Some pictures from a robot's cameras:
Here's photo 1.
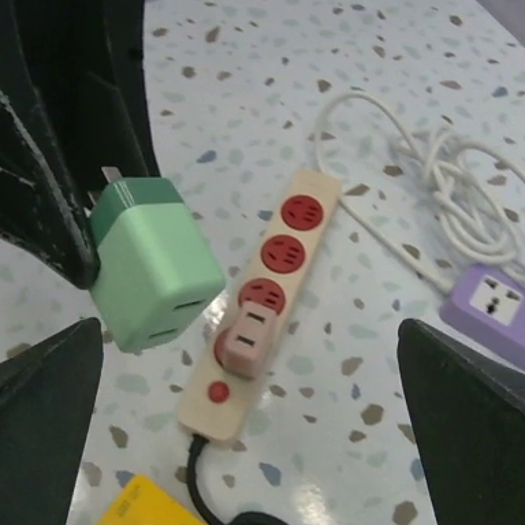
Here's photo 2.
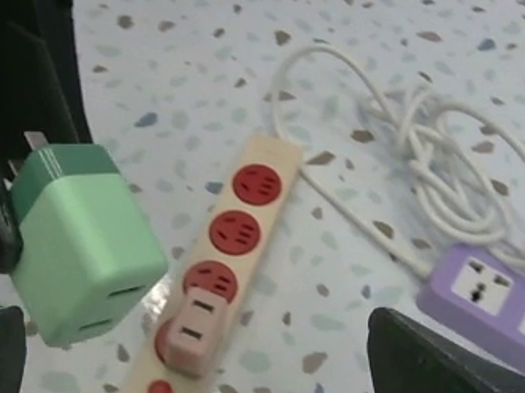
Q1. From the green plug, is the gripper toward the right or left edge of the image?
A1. right

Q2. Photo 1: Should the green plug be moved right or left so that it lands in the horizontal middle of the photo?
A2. right

